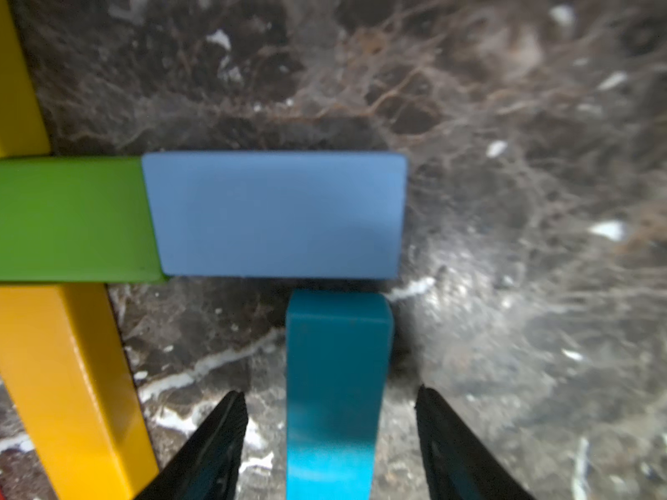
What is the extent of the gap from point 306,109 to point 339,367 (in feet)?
0.214

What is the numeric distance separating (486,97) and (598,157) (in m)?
0.034

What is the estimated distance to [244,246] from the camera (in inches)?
2.71

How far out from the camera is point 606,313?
0.090 metres

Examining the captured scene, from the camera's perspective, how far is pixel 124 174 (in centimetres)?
6.3

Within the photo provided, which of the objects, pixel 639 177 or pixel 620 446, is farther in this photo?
pixel 620 446

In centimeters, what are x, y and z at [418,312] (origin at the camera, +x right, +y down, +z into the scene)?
(2.7, 1.9, 9.1)

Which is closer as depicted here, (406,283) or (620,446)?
(406,283)

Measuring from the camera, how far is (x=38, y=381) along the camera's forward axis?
85 mm

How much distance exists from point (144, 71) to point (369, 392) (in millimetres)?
100

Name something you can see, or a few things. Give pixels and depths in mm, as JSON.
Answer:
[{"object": "green block", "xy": [42, 218], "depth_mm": 67}, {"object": "light blue block", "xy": [339, 368], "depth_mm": 78}]

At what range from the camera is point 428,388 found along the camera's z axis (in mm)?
93

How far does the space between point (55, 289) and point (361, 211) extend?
0.278ft

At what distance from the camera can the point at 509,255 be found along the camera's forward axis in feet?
0.277

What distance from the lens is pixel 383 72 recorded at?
0.069 meters

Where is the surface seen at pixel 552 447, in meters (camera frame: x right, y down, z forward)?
(0.082, 0.070, 0.109)

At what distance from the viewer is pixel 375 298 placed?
82mm

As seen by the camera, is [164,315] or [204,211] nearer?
[204,211]
